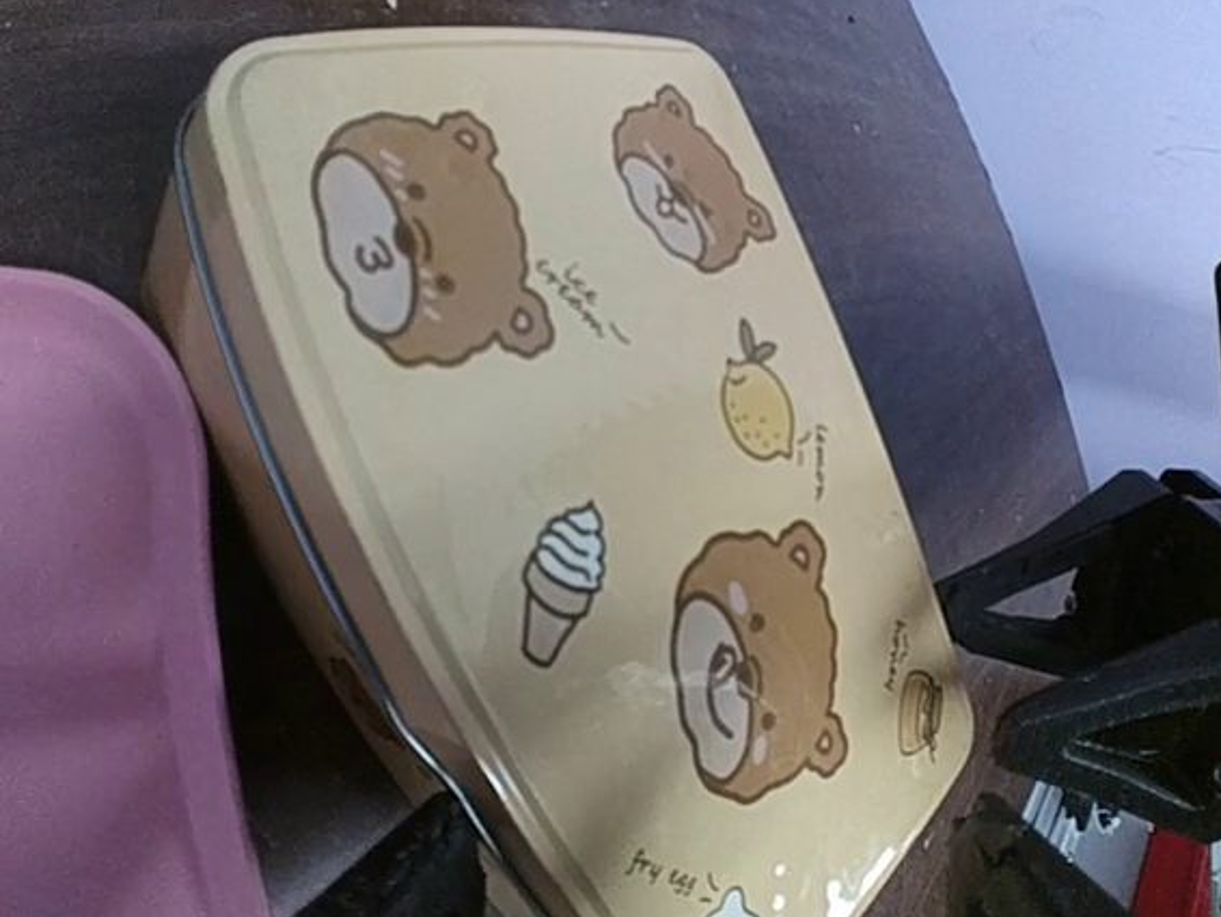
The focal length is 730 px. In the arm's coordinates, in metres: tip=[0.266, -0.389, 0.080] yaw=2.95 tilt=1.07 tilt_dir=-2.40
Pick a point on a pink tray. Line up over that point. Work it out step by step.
Pink tray: at (152, 775)
Where the gripper would land: (656, 828)
Error right in the image ≈ -0.067 m
Error up in the image ≈ -0.002 m
Image right, in the arm's axes = (cos(yaw), sin(yaw)) = (cos(2.95), sin(2.95)) = (-0.982, 0.190)
Image up, in the arm's axes = (-sin(yaw), cos(yaw)) = (-0.190, -0.982)
Move = error right × image right + error up × image up = -0.067 × (-0.982, 0.190) + (-0.002) × (-0.190, -0.982) = (0.066, -0.011) m
New position = tip + move = (0.266, -0.389) + (0.066, -0.011) = (0.332, -0.400) m
Distance to move = √(0.066² + (-0.011)²) = 0.067 m
Already lined up (within 0.02 m)? 0.067 ≥ 0.02, so no
